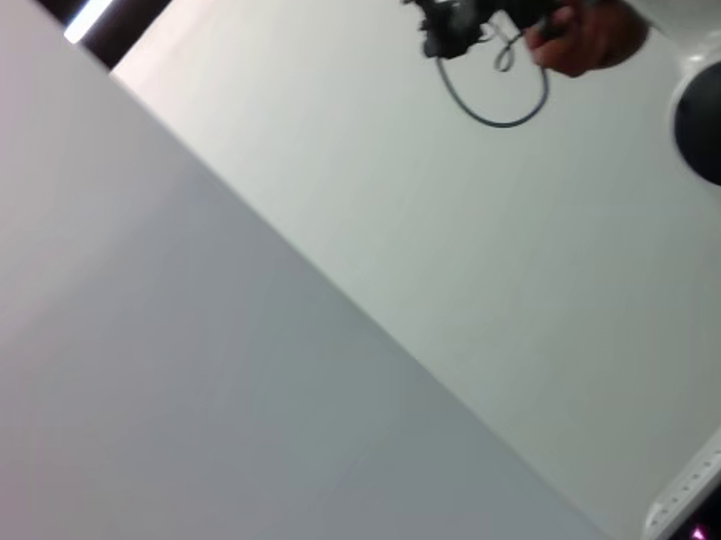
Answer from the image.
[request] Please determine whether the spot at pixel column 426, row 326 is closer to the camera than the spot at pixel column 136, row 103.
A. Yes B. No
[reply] B
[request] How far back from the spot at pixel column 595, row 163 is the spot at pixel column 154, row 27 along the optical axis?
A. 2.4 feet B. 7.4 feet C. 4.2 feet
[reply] A
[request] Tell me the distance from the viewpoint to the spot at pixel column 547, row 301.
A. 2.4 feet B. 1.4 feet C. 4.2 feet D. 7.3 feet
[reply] D
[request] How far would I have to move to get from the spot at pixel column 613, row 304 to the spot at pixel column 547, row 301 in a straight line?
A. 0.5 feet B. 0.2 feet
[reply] A
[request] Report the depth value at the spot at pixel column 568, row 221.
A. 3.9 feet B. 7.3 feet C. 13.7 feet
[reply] B
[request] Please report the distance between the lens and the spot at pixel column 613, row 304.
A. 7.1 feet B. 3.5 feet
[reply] A
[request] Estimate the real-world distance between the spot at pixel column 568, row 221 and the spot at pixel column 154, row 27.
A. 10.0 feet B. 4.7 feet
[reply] B
